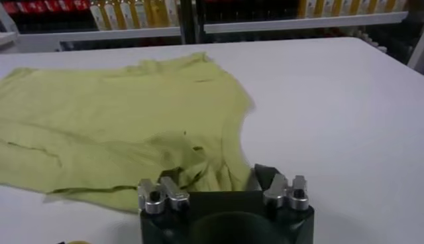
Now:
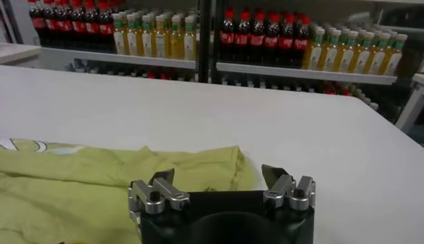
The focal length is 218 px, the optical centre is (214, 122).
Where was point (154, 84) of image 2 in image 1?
[128, 53]
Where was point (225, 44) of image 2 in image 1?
[210, 1]
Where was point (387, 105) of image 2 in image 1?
[396, 45]
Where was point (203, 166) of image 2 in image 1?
[171, 128]
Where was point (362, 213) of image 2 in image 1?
[351, 159]
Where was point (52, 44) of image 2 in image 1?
[30, 29]
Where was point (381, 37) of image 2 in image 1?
out of view
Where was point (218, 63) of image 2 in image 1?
[205, 26]
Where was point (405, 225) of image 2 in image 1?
[401, 166]
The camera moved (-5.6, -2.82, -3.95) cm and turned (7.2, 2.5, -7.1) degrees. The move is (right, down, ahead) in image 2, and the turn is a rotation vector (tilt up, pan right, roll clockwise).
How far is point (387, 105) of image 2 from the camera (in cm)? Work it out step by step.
Match in image 1: (396, 45)
Lens distortion: small
Corrected for the turn = (396, 45) rotated by (-7.2, -2.5, 7.1) degrees = (382, 97)
Disparity in y = 97 − 105 = -8 px, too small to triangulate
Depth by eye ≈ 110.7 cm
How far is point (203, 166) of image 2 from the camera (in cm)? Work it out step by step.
Match in image 1: (171, 128)
Lens distortion: small
Corrected for the turn = (171, 128) rotated by (-7.2, -2.5, 7.1) degrees = (158, 150)
Disparity in x = 158 − 203 = -45 px
Pixels from centre = 158 − 214 = -56 px
Depth = (focal length × move right − pixels from centre × move ahead) / disparity = (218 × (-5.6) − (-56) × (-3.95)) / (-45) = (-1220.8 − 221.2) / (-45) = -1442 / (-45) = 32.0 cm
